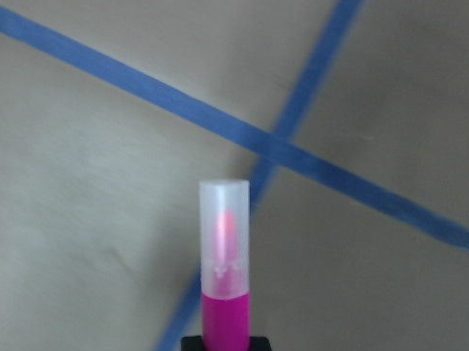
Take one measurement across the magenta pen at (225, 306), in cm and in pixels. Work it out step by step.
Physical span: about 1.5 cm
Endpoints: (202, 306), (248, 306)
Span in the image = 248 - 202 = 46 px
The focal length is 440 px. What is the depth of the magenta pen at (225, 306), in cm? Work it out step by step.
Depth = focal length * physical span / span in the image = 440 * 1.5 / 46 = 14.3 cm
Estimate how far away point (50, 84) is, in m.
0.191
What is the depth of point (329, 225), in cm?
20.1
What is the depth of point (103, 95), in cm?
19.2
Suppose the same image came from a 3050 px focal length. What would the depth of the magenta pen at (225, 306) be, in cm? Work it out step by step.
Depth = focal length * physical span / span in the image = 3050 * 1.5 / 46 = 99.5 cm
